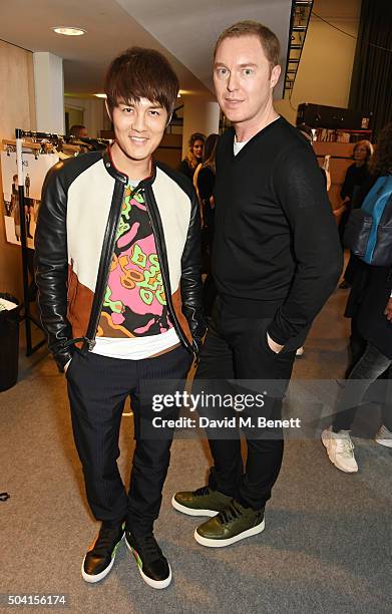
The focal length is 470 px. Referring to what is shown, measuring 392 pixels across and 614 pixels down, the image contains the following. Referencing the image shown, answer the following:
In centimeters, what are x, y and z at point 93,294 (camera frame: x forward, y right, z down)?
(126, -28, -3)

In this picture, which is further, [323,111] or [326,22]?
[326,22]

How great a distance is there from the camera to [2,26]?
2.80 m

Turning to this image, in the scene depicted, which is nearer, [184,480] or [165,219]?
[165,219]

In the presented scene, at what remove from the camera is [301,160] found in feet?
3.94

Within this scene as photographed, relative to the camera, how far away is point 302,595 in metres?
1.50

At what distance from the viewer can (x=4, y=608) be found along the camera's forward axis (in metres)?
1.39

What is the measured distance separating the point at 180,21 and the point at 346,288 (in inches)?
134

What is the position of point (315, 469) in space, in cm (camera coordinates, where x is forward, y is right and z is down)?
(214, 54, 74)

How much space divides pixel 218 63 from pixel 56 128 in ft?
10.1

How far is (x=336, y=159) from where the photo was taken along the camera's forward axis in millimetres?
7477

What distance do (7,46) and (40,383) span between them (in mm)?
2387

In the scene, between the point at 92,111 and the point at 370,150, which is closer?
the point at 370,150

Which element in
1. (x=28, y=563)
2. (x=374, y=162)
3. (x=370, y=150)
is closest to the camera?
(x=28, y=563)

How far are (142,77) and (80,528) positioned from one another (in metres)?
1.52

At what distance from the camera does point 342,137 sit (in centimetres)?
762

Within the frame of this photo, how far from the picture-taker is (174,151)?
925cm

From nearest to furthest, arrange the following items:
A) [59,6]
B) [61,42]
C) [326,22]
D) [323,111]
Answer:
[59,6], [61,42], [323,111], [326,22]

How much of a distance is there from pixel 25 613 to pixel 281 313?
3.81 feet

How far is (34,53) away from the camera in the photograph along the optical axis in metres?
3.67

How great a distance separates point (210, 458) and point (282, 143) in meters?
1.48

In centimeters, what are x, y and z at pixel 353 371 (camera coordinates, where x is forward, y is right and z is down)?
(218, 73, 30)

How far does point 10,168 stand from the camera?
296 cm
